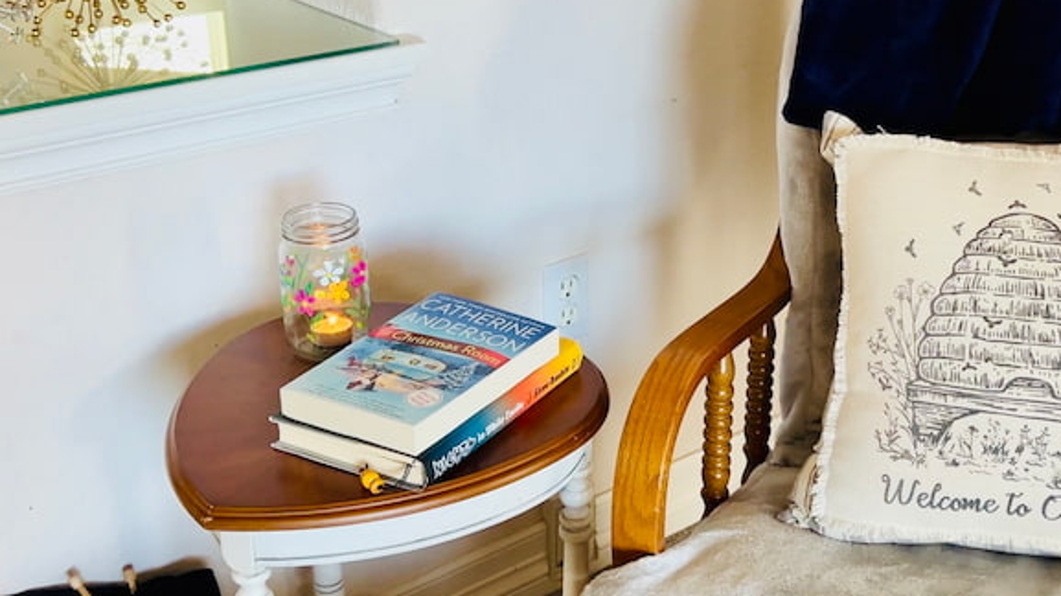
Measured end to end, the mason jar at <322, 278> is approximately 0.14 m.
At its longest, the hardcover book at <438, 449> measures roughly 0.25 m.
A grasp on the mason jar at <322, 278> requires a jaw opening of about 0.08 m.
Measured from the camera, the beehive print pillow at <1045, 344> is 1.73 m away.
